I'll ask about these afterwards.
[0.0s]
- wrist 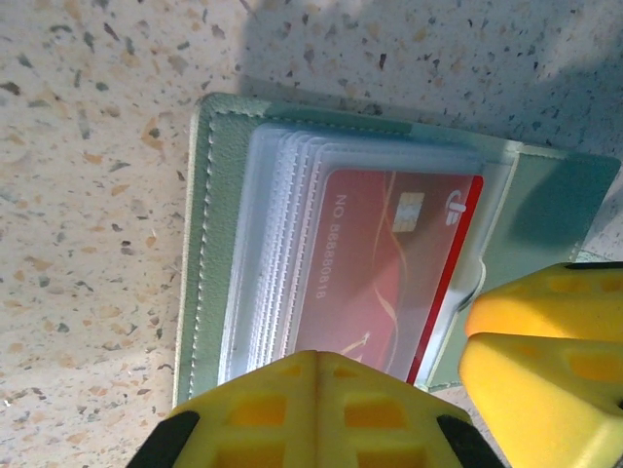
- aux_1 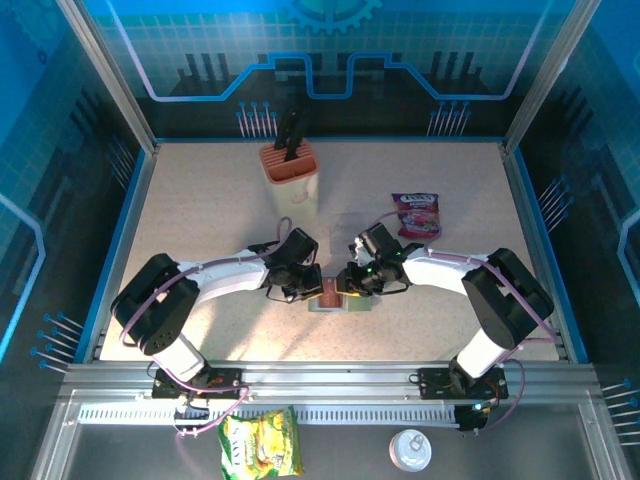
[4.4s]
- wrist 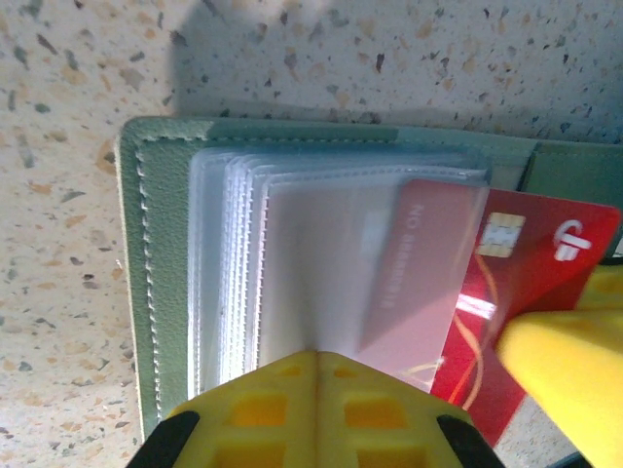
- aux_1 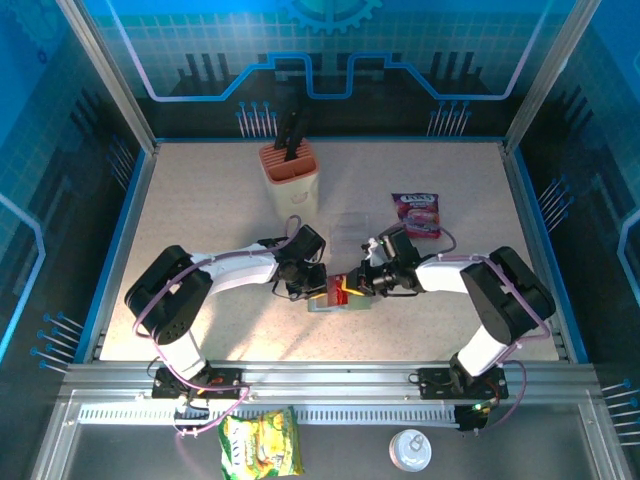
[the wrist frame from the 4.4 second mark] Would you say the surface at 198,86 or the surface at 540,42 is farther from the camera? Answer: surface at 540,42
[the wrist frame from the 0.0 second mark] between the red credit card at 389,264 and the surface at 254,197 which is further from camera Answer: red credit card at 389,264
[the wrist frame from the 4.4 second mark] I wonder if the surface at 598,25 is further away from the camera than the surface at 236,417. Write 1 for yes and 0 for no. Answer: 1
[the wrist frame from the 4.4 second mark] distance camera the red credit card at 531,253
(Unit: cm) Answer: 9.1
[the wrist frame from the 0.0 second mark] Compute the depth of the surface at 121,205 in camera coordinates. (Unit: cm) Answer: 7.8
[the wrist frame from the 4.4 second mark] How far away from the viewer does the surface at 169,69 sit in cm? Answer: 6.4
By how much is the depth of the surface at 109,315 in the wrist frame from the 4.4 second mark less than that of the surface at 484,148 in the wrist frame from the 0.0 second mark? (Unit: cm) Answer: 3.4
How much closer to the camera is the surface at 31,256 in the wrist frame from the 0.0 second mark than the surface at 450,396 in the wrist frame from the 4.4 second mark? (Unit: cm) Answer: 4.0
